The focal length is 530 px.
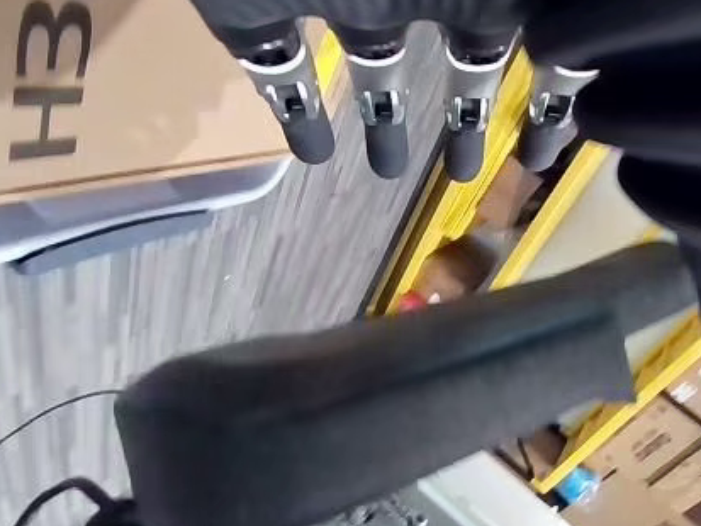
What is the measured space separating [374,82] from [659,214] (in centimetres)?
10.8

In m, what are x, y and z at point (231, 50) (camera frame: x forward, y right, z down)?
(0.125, -0.026, -0.047)

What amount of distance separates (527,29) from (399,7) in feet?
0.080

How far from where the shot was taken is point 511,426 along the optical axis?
6.43 inches

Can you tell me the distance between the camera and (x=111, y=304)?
1491 mm

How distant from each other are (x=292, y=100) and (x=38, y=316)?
137.8 cm

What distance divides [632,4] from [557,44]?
1.2 cm

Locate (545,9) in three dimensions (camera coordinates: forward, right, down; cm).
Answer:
(6.4, 2.4, -3.2)

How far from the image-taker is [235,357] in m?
0.171

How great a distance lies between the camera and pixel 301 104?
0.509ft

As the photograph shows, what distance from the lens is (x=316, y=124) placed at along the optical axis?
0.552ft

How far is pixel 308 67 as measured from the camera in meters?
0.140

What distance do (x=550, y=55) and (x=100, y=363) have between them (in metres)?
1.753

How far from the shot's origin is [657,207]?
76mm

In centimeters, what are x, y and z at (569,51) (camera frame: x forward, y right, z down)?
(6.5, 2.8, -2.7)

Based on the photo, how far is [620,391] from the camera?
181 millimetres

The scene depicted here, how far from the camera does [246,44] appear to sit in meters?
0.119
